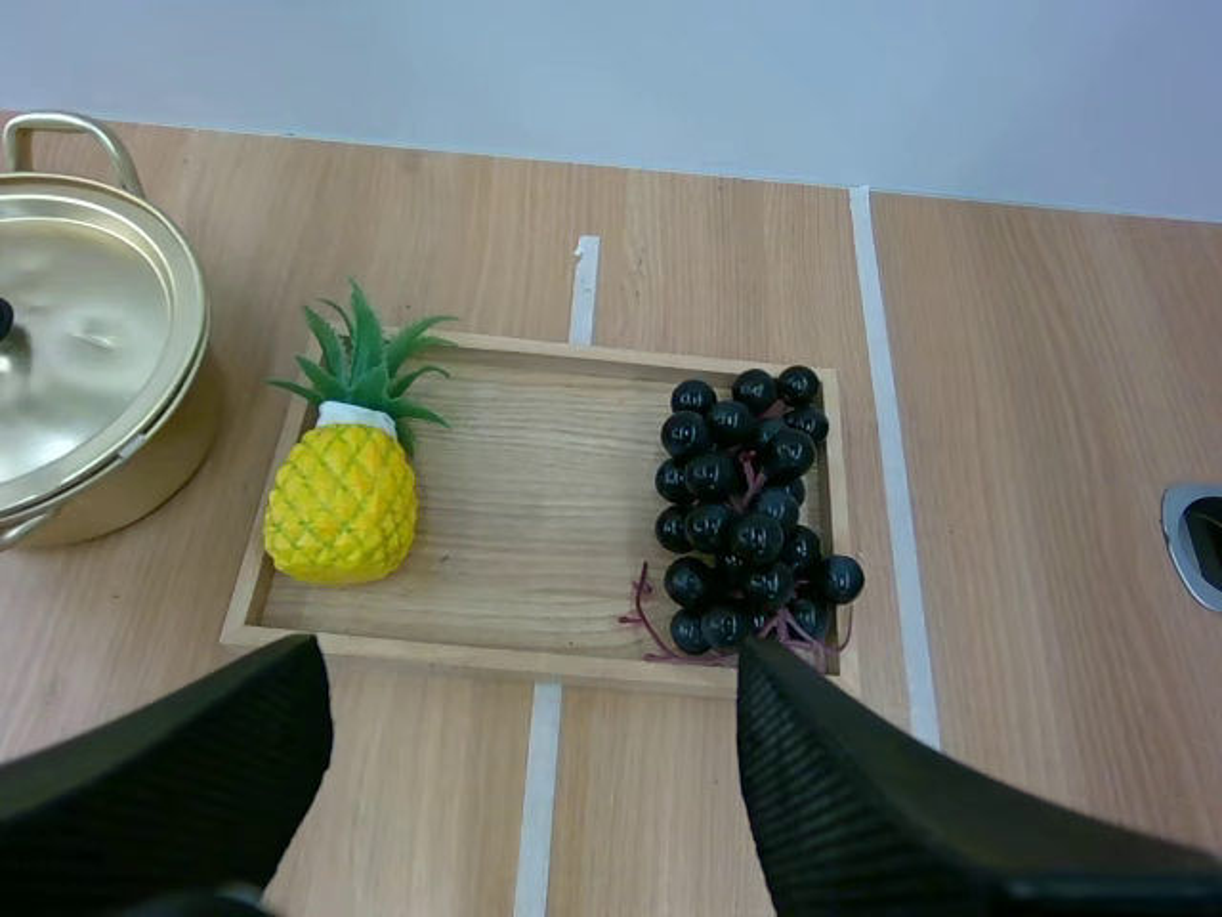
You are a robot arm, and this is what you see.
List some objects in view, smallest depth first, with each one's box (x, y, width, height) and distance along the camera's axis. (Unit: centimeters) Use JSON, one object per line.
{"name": "yellow toy pineapple", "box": [263, 281, 186, 304], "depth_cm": 27.8}
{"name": "gold metal pot", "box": [0, 113, 220, 437], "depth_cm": 28.6}
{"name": "black grape bunch", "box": [622, 367, 243, 298], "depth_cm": 30.2}
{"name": "wooden tray", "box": [221, 334, 631, 361], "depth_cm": 34.4}

